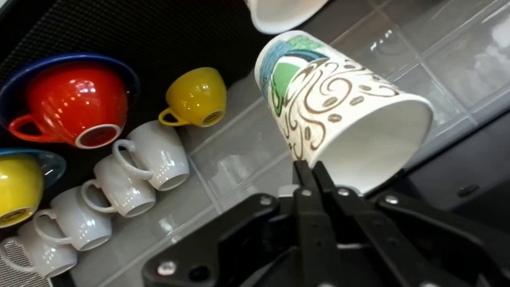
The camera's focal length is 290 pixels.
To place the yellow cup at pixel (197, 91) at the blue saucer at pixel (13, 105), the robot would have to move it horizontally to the left in the image.
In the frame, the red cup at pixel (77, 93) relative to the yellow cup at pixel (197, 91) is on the left.
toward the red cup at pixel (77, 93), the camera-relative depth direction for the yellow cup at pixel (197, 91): closer
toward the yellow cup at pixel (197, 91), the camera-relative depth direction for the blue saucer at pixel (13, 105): farther
